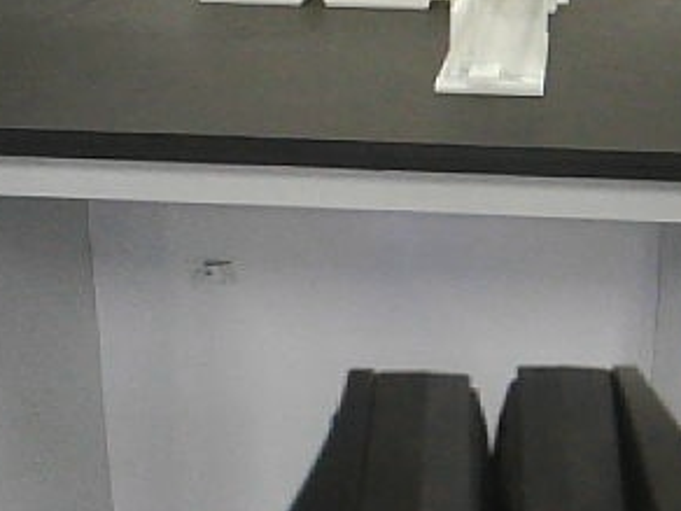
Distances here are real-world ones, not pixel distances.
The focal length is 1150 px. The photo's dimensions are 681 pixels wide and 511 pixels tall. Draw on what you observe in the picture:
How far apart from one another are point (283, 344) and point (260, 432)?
0.12m

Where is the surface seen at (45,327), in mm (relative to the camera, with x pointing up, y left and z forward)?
(-73, 306, 1282)

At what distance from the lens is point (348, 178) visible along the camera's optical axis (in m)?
0.91

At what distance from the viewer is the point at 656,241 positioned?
123.6 centimetres

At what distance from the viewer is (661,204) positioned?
2.874 ft

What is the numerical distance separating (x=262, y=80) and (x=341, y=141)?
0.656 ft

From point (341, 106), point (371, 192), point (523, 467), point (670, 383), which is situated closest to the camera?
point (523, 467)

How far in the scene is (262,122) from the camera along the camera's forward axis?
3.107ft

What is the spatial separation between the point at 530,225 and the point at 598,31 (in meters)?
0.23

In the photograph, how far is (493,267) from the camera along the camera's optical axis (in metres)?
1.28

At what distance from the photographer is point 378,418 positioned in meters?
0.10

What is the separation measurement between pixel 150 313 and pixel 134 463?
0.20 metres

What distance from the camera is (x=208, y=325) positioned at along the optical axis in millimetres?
1382

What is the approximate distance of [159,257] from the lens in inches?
53.72

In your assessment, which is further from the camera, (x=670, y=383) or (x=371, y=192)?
(x=670, y=383)

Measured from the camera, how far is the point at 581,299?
1.28 m

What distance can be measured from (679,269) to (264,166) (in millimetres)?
413

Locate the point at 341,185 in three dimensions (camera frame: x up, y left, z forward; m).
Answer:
(0.055, -0.001, 0.914)

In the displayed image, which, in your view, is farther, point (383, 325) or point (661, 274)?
point (383, 325)

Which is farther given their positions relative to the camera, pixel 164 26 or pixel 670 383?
pixel 164 26

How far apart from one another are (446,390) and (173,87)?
970 millimetres

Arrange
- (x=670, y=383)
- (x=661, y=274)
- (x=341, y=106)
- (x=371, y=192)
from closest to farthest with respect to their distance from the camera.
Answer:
(x=371, y=192), (x=341, y=106), (x=670, y=383), (x=661, y=274)

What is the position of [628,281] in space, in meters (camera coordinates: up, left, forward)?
(-0.030, -0.317, 1.259)
